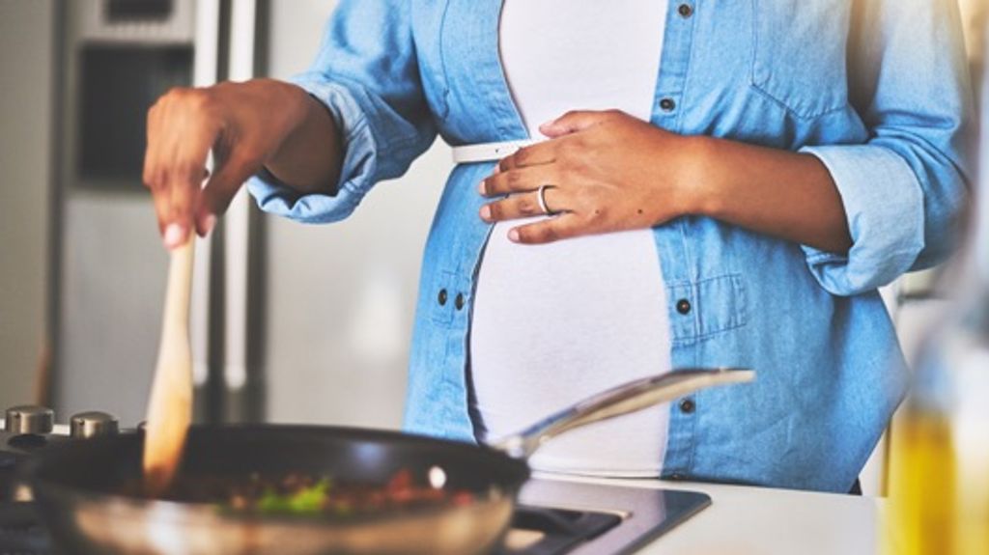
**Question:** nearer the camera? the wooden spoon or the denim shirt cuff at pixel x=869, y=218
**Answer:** wooden spoon

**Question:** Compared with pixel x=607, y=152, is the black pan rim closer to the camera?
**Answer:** Yes

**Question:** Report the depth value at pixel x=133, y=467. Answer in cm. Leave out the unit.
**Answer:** 142

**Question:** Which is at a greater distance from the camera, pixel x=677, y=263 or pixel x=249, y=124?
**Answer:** pixel x=677, y=263

